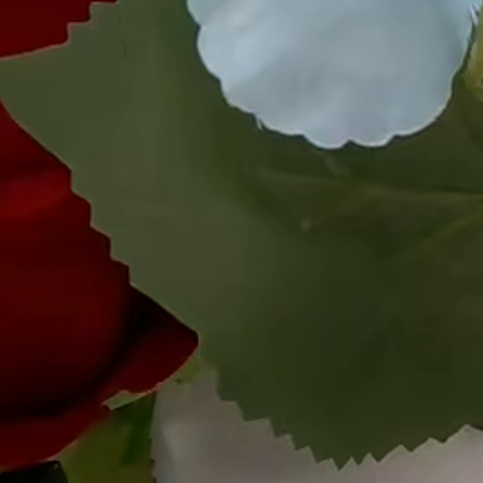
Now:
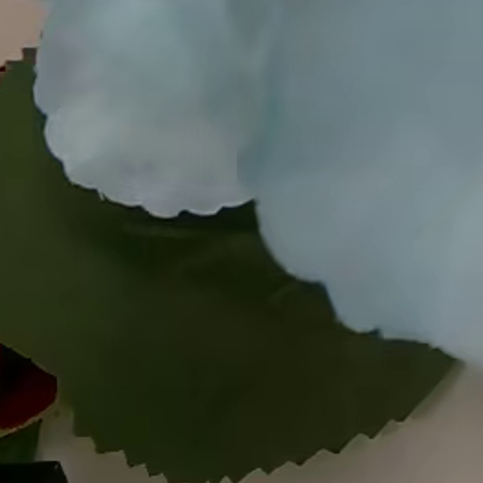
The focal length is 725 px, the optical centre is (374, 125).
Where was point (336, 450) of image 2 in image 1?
[482, 427]
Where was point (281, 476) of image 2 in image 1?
[423, 455]
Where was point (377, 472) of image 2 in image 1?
out of view
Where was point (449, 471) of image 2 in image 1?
out of view
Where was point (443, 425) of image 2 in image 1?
out of view
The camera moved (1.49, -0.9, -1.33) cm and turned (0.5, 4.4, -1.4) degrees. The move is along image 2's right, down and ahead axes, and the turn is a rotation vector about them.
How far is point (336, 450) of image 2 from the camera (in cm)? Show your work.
Match in image 1: (482, 427)
Lens distortion: small
With the camera's turn undone = (482, 427) rotated by (-0.5, -4.4, 1.4) degrees = (418, 434)
Disparity in x = 418 - 336 = 82 px
Pixels from centre = 418 - 374 = 44 px
Depth = (focal length * move right - pixels from centre * move ahead) / disparity = (725 * 1.49 - 44 * (-1.33)) / 82 = (1080.25 - (-58.52)) / 82 = 1138.77 / 82 = 13.9 cm
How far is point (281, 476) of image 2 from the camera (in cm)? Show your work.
Match in image 1: (423, 455)
Lens distortion: small
With the camera's turn undone = (423, 455) rotated by (-0.5, -4.4, 1.4) degrees = (359, 462)
Disparity in x = 359 - 281 = 78 px
Pixels from centre = 359 - 374 = -15 px
Depth = (focal length * move right - pixels from centre * move ahead) / disparity = (725 * 1.49 - (-15) * (-1.33)) / 78 = (1080.25 - 19.95) / 78 = 1060.3 / 78 = 13.6 cm
